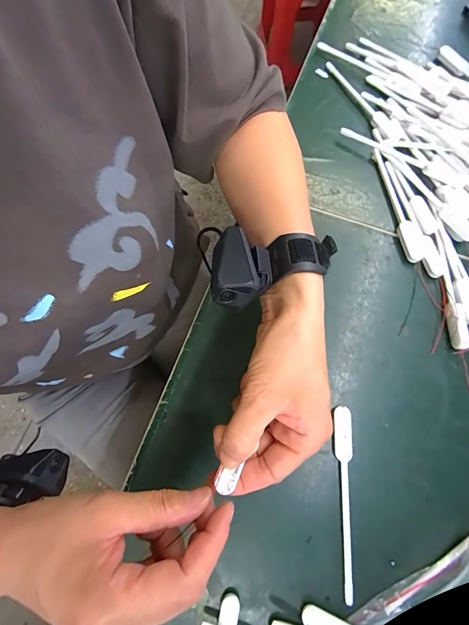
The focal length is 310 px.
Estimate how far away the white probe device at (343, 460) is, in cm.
26.0
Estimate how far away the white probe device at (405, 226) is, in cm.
33.7
